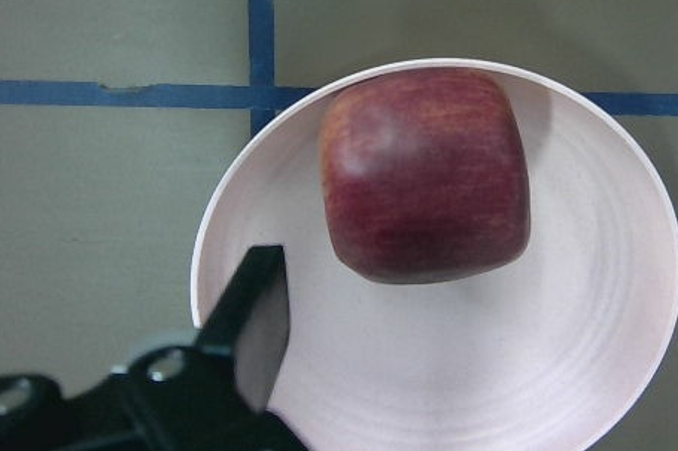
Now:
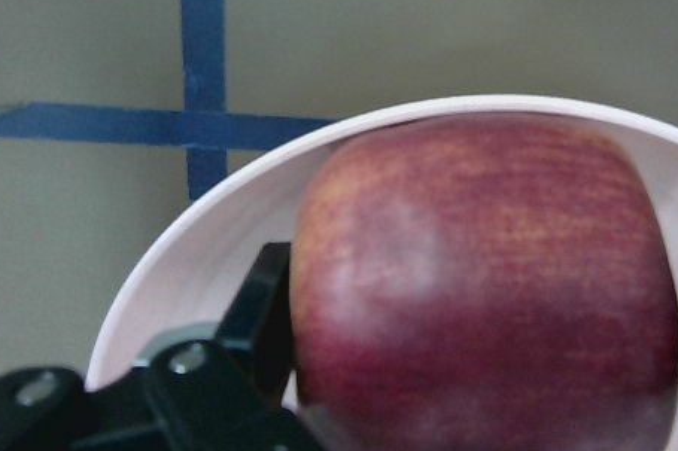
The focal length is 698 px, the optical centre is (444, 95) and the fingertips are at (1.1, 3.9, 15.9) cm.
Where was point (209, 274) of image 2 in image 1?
[265, 189]
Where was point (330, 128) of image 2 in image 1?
[335, 83]
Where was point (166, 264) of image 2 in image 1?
[242, 174]
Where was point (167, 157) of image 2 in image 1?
[238, 115]
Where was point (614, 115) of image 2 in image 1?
[494, 66]
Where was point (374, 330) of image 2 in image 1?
[363, 166]
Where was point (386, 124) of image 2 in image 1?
[365, 78]
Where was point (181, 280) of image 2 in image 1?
[248, 189]
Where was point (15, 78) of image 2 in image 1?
[148, 69]
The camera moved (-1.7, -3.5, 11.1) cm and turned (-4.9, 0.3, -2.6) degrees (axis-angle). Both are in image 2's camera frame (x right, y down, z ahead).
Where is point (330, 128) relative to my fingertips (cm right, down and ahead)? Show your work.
Match in image 1: (335, 83)
Lens distortion: small
Without the rotation = (335, 83) rotated by (4.9, -0.3, 2.6) degrees = (333, 18)
Parallax in y = 18 - 128 = -110 px
Pixels from centre = 18 - 95 = -77 px
Depth = (focal length * move down - pixels from centre * move ahead) / parallax = (698 * (-3.5) - (-77) * 11.1) / (-110) = (-2443 - (-854.7)) / (-110) = -1588.3 / (-110) = 14.4 cm
Right of the camera = (x - centre x) * depth / focal length = (330 - 444) * 14.4 / 698 = -2.4 cm
Down from the camera = (y - centre y) * depth / focal length = (128 - 95) * 14.4 / 698 = 0.7 cm
Offset = (right, down, depth) - fingertips = (-2.4, 0.7, 14.4) - (1.1, 3.9, 15.9) = (-3.5, -3.2, -1.5) cm
Between the fingers? no
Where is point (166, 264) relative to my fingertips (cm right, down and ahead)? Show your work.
Match in image 1: (242, 174)
Lens distortion: small
Without the rotation = (242, 174) rotated by (4.9, -0.3, 2.6) degrees = (237, 105)
Parallax in y = 105 - 264 = -159 px
Pixels from centre = 105 - 95 = 10 px
Depth = (focal length * move down - pixels from centre * move ahead) / parallax = (698 * (-3.5) - 10 * 11.1) / (-159) = (-2443 - 111) / (-159) = -2554 / (-159) = 16.1 cm
Right of the camera = (x - centre x) * depth / focal length = (166 - 444) * 16.1 / 698 = -6.4 cm
Down from the camera = (y - centre y) * depth / focal length = (264 - 95) * 16.1 / 698 = 3.9 cm
Offset = (right, down, depth) - fingertips = (-6.4, 3.9, 16.1) - (1.1, 3.9, 15.9) = (-7.5, 0.0, 0.2) cm
Between the fingers? no
